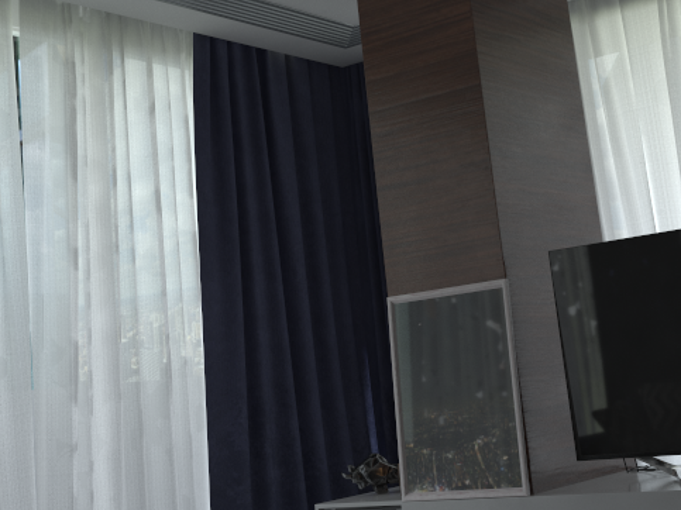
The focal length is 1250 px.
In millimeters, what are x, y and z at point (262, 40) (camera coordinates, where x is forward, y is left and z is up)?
(5862, 370, 1019)

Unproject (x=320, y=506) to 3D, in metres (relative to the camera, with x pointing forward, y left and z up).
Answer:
(4.75, 0.07, -0.91)

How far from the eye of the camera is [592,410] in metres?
4.24

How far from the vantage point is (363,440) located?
6.25 metres

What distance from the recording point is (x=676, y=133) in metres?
5.42

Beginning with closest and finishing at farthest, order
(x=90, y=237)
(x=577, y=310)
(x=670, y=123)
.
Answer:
1. (x=577, y=310)
2. (x=90, y=237)
3. (x=670, y=123)

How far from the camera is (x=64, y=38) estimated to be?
504 cm

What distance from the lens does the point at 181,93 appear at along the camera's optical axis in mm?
5564

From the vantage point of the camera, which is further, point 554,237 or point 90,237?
point 90,237

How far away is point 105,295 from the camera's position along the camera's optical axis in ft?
16.7

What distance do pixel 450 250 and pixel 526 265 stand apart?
0.89 feet

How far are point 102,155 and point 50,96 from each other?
0.33 metres

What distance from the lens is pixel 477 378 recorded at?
4.32 m

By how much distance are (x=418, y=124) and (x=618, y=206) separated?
1.54 meters

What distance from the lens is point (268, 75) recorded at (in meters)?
6.04

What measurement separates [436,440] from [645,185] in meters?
1.82

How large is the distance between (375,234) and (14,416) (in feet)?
7.53

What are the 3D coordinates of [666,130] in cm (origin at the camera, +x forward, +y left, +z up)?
(554, -146, 56)

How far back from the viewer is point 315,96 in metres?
6.37

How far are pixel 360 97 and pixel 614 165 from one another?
1.44 meters

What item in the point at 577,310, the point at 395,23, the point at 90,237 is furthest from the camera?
the point at 90,237

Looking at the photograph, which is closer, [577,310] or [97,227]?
[577,310]

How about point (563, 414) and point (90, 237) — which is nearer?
point (563, 414)
